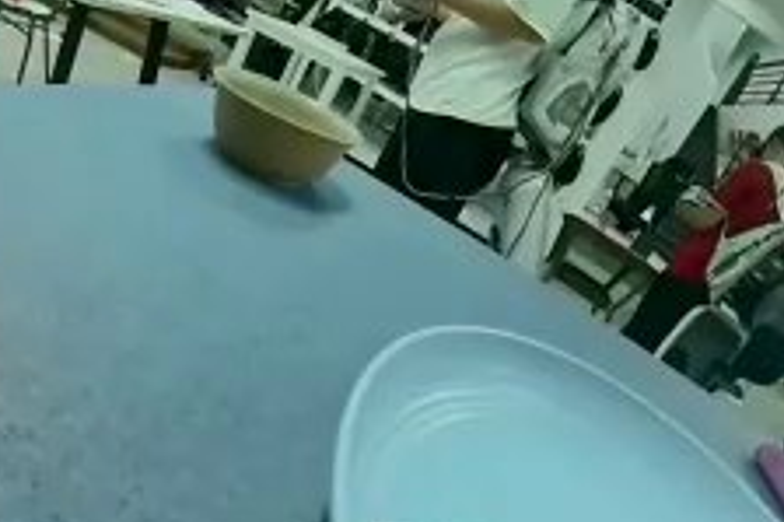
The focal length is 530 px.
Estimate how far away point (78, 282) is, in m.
0.179
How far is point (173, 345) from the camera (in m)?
0.177
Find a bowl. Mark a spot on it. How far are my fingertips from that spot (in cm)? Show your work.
Where the fingertips would meet: at (374, 509), depth ≈ 11.0 cm
Bowl: at (274, 131), depth ≈ 33.2 cm
Ahead = object depth − fingertip depth = 33.2 − 11.0 = 22.2 cm
Right of the fingertips ≈ -4.8 cm
Down from the fingertips ≈ -14.0 cm
Total distance = √(ahead² + right² + down²) = √(22.2² + (-4.8)² + (-14.0)²) = 26.7 cm
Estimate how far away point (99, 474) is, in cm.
12.2
